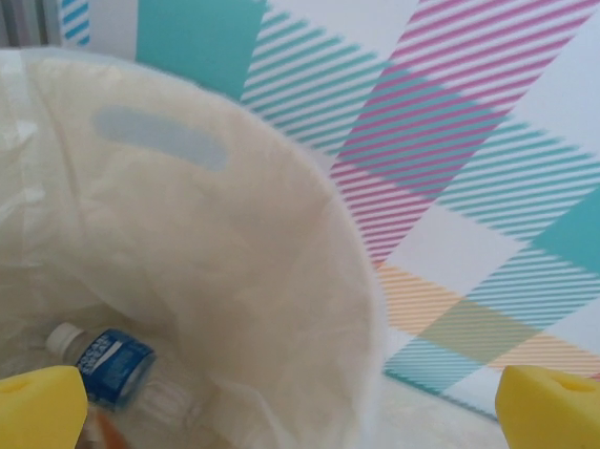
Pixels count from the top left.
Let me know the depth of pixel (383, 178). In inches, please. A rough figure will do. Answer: 13
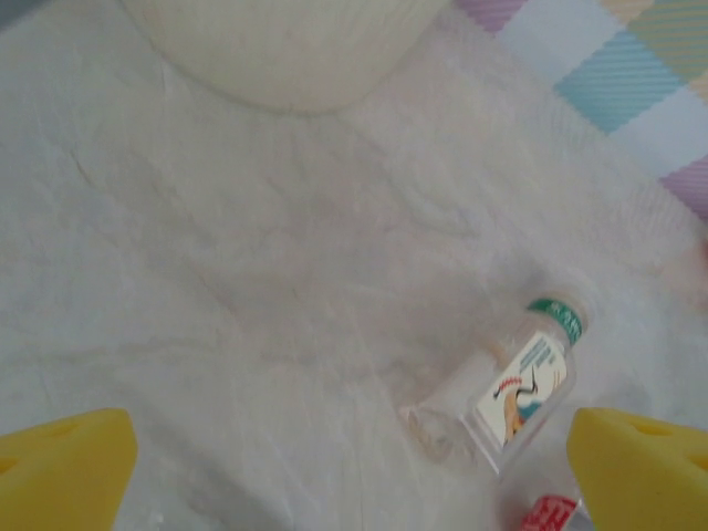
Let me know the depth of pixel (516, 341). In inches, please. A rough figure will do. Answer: 10
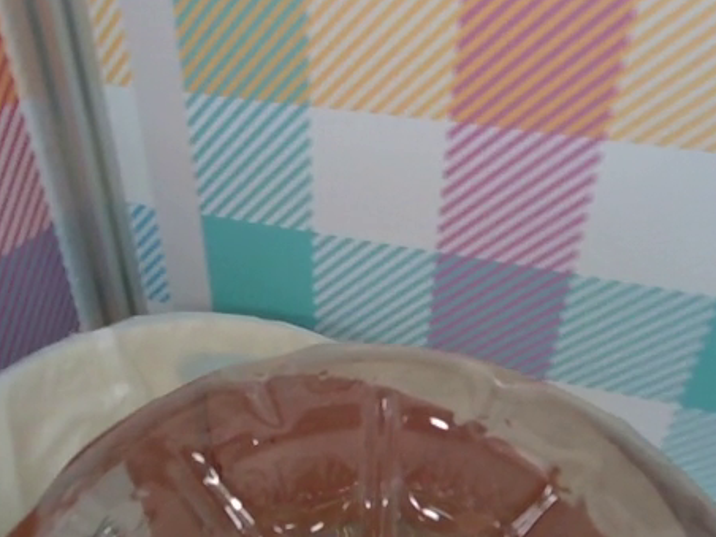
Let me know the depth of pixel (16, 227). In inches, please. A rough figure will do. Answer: 16
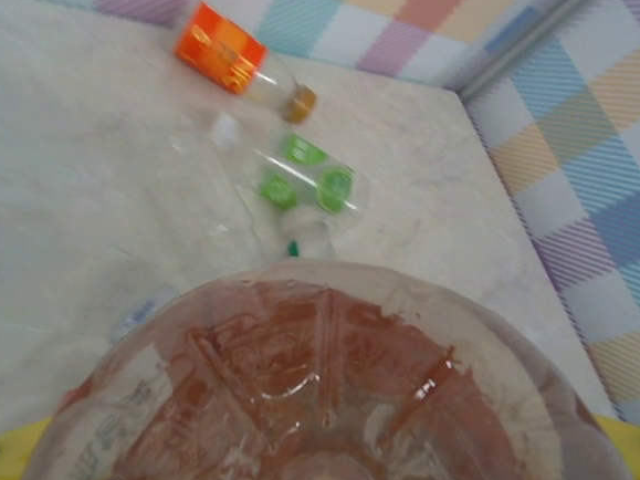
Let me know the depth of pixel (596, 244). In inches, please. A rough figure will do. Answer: 25
